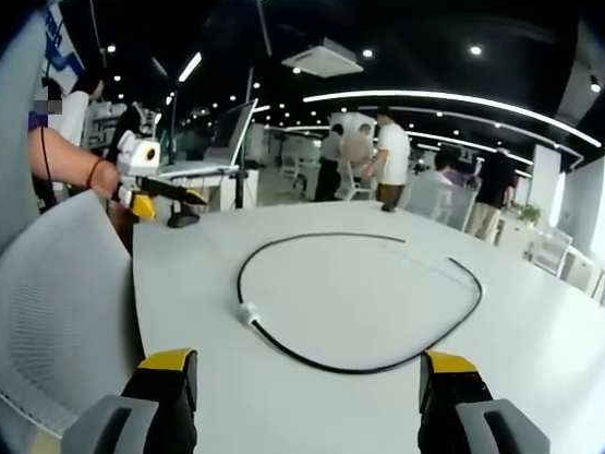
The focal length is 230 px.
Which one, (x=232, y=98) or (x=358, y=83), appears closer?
(x=358, y=83)

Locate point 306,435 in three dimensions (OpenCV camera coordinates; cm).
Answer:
(0.4, 17.3, 13.4)

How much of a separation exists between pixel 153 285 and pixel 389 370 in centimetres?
36.1

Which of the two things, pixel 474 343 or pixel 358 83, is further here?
pixel 358 83

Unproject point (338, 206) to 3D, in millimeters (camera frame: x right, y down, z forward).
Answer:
(158, -89, 1009)

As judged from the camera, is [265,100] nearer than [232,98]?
No

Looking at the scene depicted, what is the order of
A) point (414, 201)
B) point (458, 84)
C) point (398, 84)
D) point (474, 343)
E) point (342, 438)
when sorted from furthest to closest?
point (398, 84)
point (458, 84)
point (414, 201)
point (474, 343)
point (342, 438)

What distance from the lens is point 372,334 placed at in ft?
0.891

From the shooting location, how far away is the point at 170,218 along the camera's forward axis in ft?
1.818

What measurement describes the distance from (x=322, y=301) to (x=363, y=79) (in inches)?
173.79

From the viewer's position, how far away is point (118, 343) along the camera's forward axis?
18.6cm

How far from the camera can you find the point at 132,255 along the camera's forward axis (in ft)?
1.283

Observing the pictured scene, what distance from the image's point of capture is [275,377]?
0.197 meters

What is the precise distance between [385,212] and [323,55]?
2.442m

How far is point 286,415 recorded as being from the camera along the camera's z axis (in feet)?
0.506

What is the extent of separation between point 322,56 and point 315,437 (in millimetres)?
3226

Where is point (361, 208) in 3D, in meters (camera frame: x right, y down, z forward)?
(0.267, -0.083, 1.026)

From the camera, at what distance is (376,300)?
0.351 meters

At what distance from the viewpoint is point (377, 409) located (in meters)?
0.161

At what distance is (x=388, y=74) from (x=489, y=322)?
4.096 m

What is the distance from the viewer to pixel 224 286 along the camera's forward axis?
1.119 feet

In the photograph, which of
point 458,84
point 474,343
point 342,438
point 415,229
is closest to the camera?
point 342,438

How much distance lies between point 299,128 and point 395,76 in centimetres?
258.3
